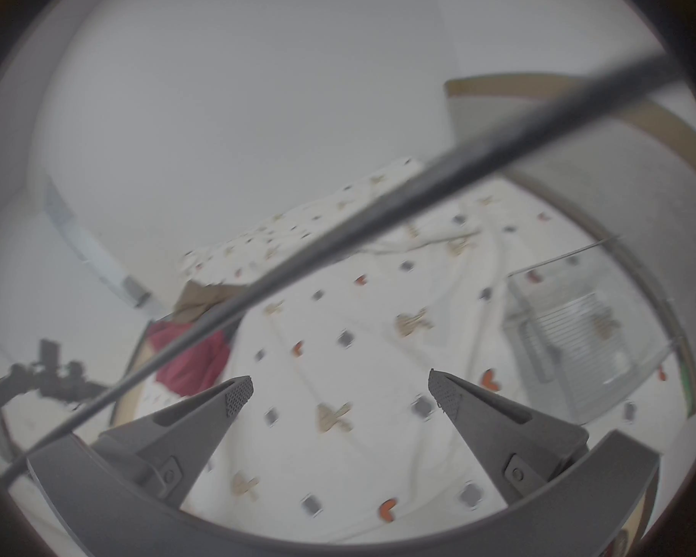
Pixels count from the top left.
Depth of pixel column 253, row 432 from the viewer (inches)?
14.7
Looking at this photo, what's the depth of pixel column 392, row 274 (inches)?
21.6
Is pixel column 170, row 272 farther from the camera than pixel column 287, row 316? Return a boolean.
true
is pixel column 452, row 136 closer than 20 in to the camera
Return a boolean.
false
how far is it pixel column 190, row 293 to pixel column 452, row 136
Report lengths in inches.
60.4
